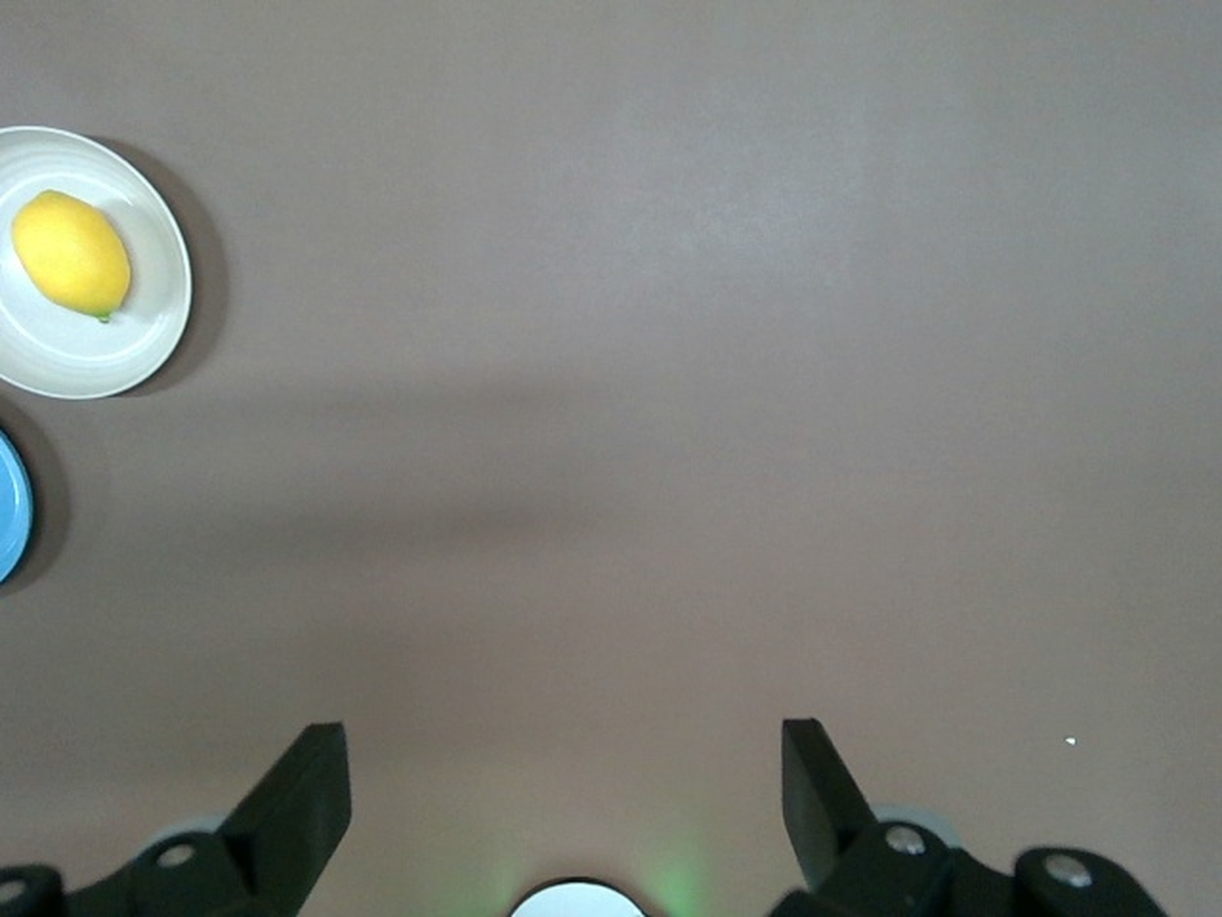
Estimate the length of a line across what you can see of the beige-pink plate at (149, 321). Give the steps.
True span ≈ 19.2 cm
Edge pixels: (96, 142), (96, 398)
Span in the image = 398 − 142 = 256 px
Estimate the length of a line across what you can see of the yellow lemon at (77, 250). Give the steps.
True span ≈ 6.8 cm
Edge pixels: (39, 289), (108, 221)
Span in the image = √((108 − 39)² + (289 − 221)²) = 97 px
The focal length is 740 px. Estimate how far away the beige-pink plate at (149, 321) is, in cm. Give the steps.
Distance from the camera = focal length × true span / span in the image = 740 × 19.2 / 256 = 55.5 cm
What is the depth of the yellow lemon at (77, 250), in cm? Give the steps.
Distance from the camera = focal length × true span / span in the image = 740 × 6.8 / 97 = 51.9 cm
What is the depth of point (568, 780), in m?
0.696
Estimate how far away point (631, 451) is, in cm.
62.2
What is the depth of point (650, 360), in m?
0.604
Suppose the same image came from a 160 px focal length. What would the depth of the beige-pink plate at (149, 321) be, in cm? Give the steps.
Distance from the camera = focal length × true span / span in the image = 160 × 19.2 / 256 = 12.0 cm
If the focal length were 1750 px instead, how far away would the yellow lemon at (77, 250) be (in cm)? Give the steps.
Distance from the camera = focal length × true span / span in the image = 1750 × 6.8 / 97 = 122.7 cm
